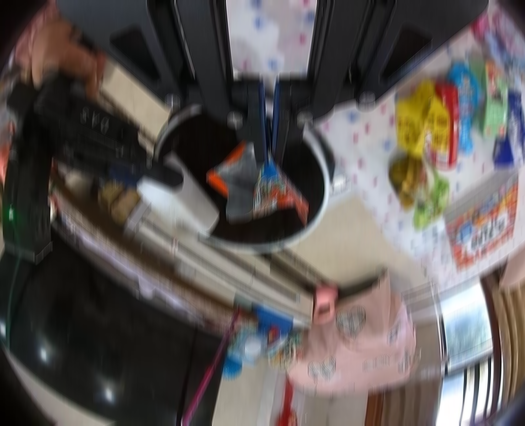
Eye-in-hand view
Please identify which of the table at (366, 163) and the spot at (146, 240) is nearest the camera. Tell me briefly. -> the table at (366, 163)
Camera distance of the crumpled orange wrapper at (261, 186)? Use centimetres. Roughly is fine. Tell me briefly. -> Approximately 15 cm.
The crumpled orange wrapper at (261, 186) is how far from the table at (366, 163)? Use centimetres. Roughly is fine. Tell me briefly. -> Roughly 12 cm.
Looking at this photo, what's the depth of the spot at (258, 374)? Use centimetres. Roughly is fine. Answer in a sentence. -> It's about 110 cm away.
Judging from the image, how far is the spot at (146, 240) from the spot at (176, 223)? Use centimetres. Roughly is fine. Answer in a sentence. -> I'd say 70 cm.
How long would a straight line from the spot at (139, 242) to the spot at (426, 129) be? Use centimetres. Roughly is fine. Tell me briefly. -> Around 95 cm.
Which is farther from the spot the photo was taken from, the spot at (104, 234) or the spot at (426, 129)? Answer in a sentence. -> The spot at (104, 234) is deeper.
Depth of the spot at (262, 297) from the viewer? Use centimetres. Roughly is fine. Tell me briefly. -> Looks like 98 cm.
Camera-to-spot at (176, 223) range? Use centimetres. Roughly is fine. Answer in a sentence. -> The depth is 18 cm.
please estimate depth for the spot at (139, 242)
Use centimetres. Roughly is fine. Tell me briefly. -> Depth: 73 cm.
